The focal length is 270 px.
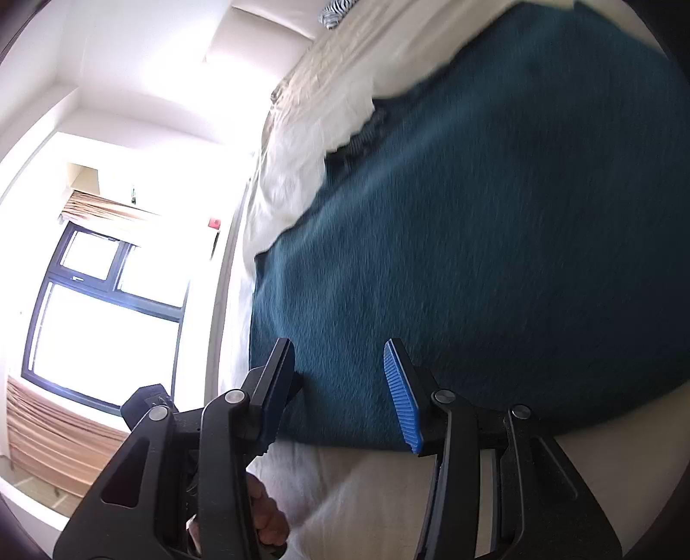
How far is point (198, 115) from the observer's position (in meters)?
1.829

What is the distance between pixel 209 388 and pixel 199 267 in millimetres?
1601

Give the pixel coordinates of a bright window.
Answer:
[108,301]

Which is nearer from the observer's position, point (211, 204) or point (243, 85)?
point (243, 85)

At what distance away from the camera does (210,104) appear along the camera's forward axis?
1.748m

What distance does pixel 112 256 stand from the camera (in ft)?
6.719

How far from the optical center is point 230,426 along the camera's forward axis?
0.061m

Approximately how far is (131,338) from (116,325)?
0.201m

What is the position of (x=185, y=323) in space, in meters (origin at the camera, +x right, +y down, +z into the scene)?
(-1.495, 0.450, 2.241)

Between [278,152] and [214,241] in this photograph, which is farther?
[214,241]

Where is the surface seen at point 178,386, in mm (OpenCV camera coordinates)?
(-1489, 1007, 1977)

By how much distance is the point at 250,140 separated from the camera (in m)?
2.176

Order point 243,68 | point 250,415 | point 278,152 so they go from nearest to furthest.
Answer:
point 250,415, point 278,152, point 243,68

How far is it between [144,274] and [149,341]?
710mm

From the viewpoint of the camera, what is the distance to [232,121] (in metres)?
1.956

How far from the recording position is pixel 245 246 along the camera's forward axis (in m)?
0.590

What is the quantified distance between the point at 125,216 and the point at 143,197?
0.293 metres

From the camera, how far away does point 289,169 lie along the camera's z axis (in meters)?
0.456
